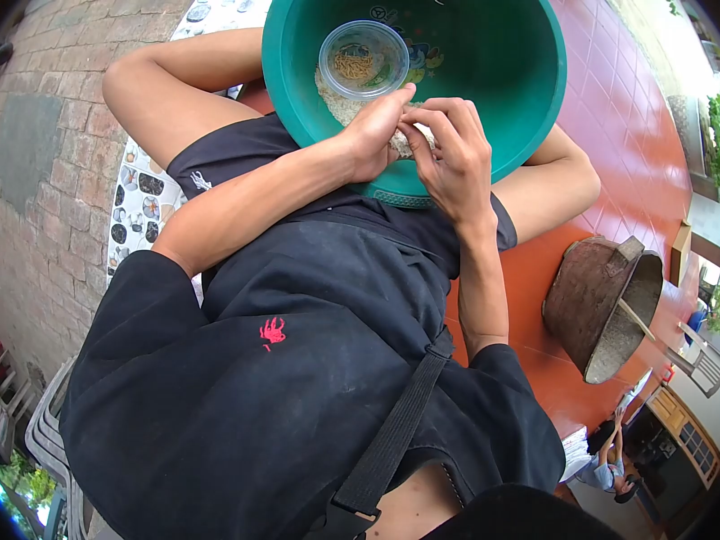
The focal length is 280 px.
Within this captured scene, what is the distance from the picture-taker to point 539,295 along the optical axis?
0.58 metres

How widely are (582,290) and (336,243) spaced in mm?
547

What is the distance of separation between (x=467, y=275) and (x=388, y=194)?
14.1cm

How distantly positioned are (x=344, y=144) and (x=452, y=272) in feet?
0.75

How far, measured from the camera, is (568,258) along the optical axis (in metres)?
0.53

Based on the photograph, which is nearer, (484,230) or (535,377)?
(484,230)

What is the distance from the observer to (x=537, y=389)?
79.7 centimetres

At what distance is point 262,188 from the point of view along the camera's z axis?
0.813ft

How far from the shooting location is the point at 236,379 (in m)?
0.15

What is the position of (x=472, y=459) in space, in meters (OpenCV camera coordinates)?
(0.088, 0.147, 0.164)

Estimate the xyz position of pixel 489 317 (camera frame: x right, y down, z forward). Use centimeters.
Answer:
(18.2, 6.7, 35.4)

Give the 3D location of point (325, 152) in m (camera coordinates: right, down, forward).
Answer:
(-0.031, -0.109, 0.239)

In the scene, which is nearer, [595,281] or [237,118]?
[237,118]

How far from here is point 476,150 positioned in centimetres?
21.6

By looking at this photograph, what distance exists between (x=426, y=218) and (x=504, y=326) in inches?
7.87

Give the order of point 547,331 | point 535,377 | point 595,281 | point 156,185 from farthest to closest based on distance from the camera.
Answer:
point 535,377
point 547,331
point 156,185
point 595,281

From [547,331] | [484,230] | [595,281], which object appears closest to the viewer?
[484,230]

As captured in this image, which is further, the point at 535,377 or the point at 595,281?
the point at 535,377

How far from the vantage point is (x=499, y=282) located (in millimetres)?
336

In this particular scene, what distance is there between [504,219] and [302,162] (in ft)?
0.95

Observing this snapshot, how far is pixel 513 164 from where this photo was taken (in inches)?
11.79

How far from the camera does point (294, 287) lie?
25.7cm

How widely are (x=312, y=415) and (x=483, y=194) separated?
245 millimetres
